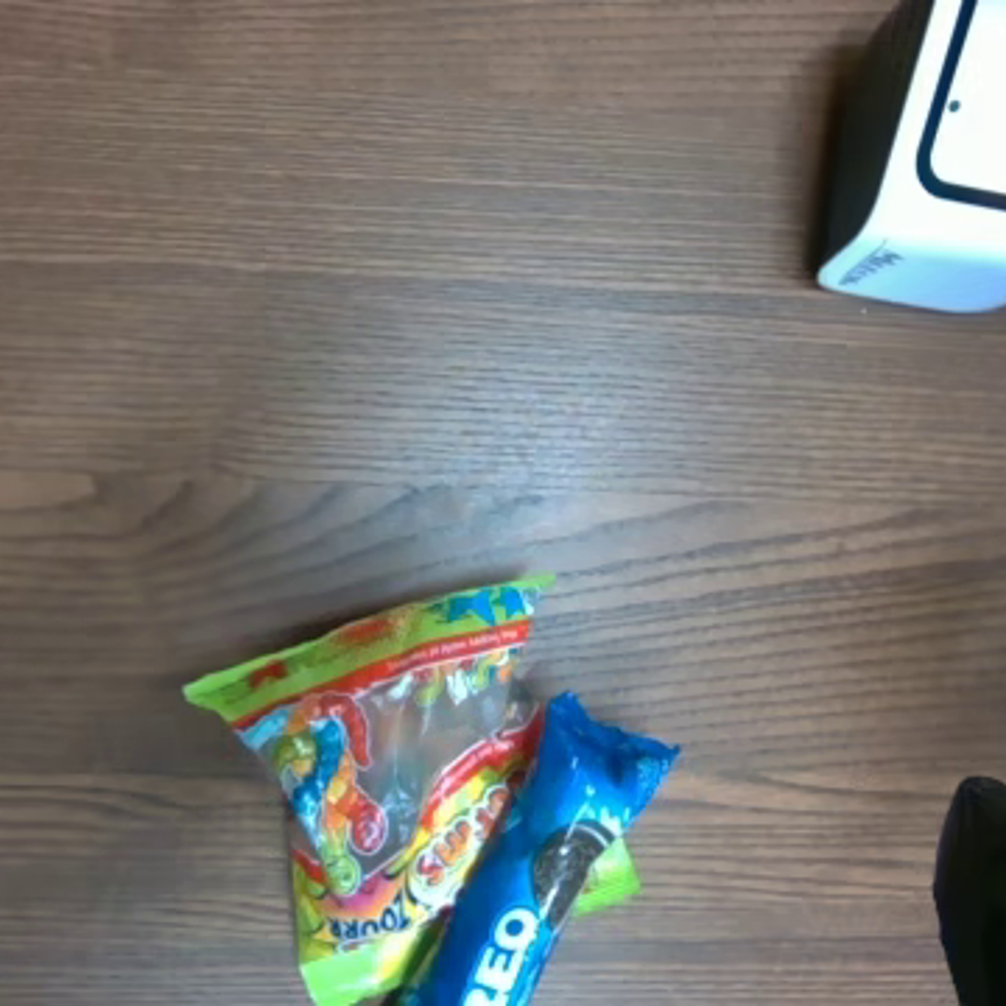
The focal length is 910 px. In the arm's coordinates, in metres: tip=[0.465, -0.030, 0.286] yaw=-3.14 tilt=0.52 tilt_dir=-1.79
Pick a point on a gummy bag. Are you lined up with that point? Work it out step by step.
Gummy bag: pixel (384, 713)
Going straight down, the gripper lands at: (361, 627)
Gap right in the image: about 0.008 m
Gap up in the image: about -0.031 m
Image right, in the arm's axes = (cos(yaw), sin(yaw)) = (cos(-3.14), sin(-3.14)) = (-1.000, -0.002)
Image up, in the arm's axes = (-sin(yaw), cos(yaw)) = (0.002, -1.000)
Move = gap right * image right + gap up * image up = 0.008 * (-1.000, -0.002) + (-0.031) * (0.002, -1.000) = (-0.008, 0.031) m
Goal = tip + move = (0.465, -0.030) + (-0.008, 0.031) = (0.457, 0.001) m
Length of the move = sqrt((-0.008)^2 + 0.031^2) = 0.032 m
Lined up (within 0.02 m)? 0.032 >= 0.02, so no
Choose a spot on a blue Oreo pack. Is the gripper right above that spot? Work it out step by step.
Blue Oreo pack: pixel (602, 767)
Going straight down, the gripper lands at: (361, 627)
Gap right in the image: about 0.091 m
Gap up in the image: about -0.052 m
Image right, in the arm's axes = (cos(yaw), sin(yaw)) = (cos(-3.14), sin(-3.14)) = (-1.000, -0.002)
Image up, in the arm's axes = (-sin(yaw), cos(yaw)) = (0.002, -1.000)
Move = gap right * image right + gap up * image up = 0.091 * (-1.000, -0.002) + (-0.052) * (0.002, -1.000) = (-0.091, 0.052) m
Goal = tip + move = (0.465, -0.030) + (-0.091, 0.052) = (0.374, 0.022) m
Length of the move = sqrt((-0.091)^2 + 0.052^2) = 0.105 m
Lined up (within 0.02 m)? 0.105 >= 0.02, so no
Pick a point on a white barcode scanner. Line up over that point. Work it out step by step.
White barcode scanner: pixel (987, 110)
Going straight down, the gripper lands at: (361, 627)
Gap right in the image: about 0.231 m
Gap up in the image: about 0.198 m
Image right, in the arm's axes = (cos(yaw), sin(yaw)) = (cos(-3.14), sin(-3.14)) = (-1.000, -0.002)
Image up, in the arm's axes = (-sin(yaw), cos(yaw)) = (0.002, -1.000)
Move = gap right * image right + gap up * image up = 0.231 * (-1.000, -0.002) + 0.198 * (0.002, -1.000) = (-0.231, -0.198) m
Goal = tip + move = (0.465, -0.030) + (-0.231, -0.198) = (0.234, -0.228) m
Length of the move = sqrt((-0.231)^2 + (-0.198)^2) = 0.304 m
Lined up before the move (within 0.02 m)? 0.304 >= 0.02, so no
